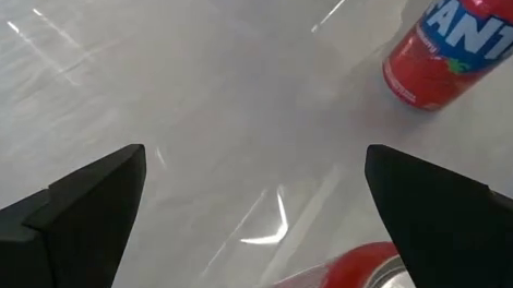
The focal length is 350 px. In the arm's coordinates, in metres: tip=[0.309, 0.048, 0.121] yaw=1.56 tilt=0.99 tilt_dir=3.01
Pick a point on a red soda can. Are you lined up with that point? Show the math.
Red soda can: at (499, 4)
Going straight down, the gripper lands at: (209, 256)
Error right in the image ≈ 0.162 m
Error up in the image ≈ 0.126 m
Image right, in the arm's axes = (cos(yaw), sin(yaw)) = (cos(1.56), sin(1.56)) = (0.011, 1.000)
Image up, in the arm's axes = (-sin(yaw), cos(yaw)) = (-1.000, 0.011)
Move = error right × image right + error up × image up = 0.162 × (0.011, 1.000) + 0.126 × (-1.000, 0.011) = (-0.124, 0.163) m
New position = tip + move = (0.309, 0.048) + (-0.124, 0.163) = (0.185, 0.211) m
Length of the move = √((-0.124)² + 0.163²) = 0.205 m
Lined up (within 0.02 m)? 0.205 ≥ 0.02, so no
